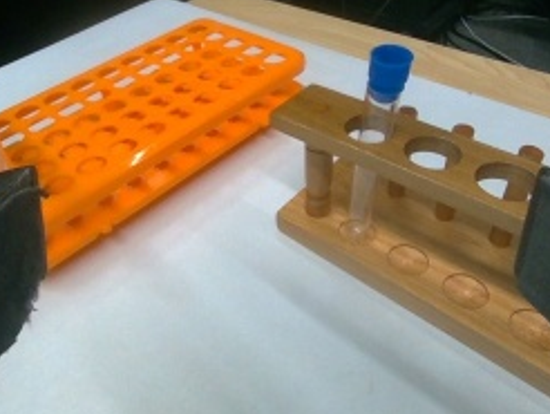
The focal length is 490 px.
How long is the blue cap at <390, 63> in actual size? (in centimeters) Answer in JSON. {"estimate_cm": 2}
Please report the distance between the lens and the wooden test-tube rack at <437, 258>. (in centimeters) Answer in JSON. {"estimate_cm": 24}
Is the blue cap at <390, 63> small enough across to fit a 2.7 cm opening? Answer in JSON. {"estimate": true}
